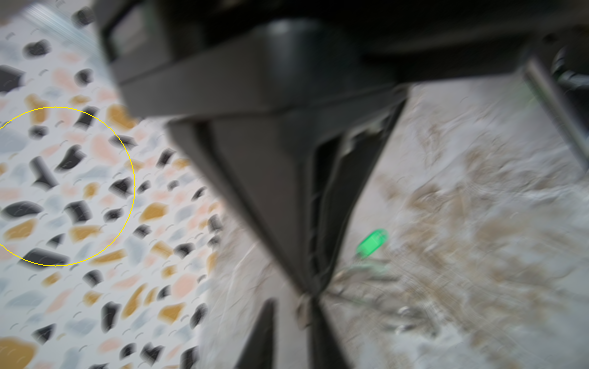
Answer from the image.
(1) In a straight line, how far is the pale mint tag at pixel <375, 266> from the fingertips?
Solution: 26.8 cm
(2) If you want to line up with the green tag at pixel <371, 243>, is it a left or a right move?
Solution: Right
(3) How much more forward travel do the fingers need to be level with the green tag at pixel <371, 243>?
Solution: 20.0 cm
